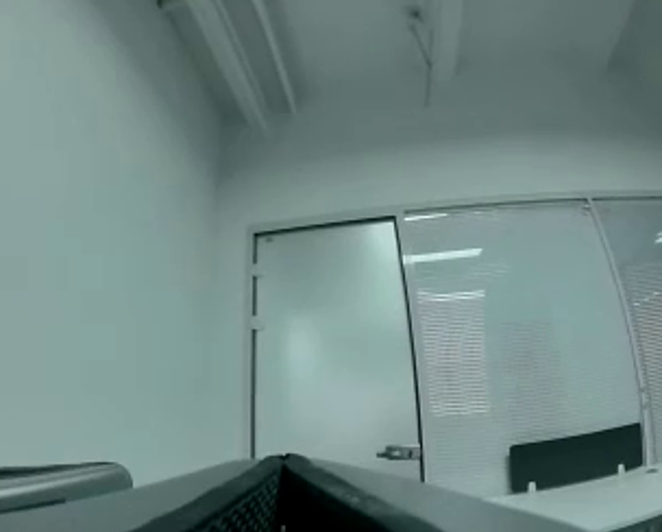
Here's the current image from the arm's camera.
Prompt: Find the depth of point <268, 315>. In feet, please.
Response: 6.3 feet

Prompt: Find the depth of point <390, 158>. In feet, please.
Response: 7.3 feet

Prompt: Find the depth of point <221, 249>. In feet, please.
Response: 6.9 feet

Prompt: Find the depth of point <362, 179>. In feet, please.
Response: 7.1 feet

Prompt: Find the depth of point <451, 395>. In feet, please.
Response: 5.4 feet

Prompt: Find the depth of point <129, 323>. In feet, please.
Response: 3.9 feet

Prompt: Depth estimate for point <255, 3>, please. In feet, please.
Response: 5.4 feet

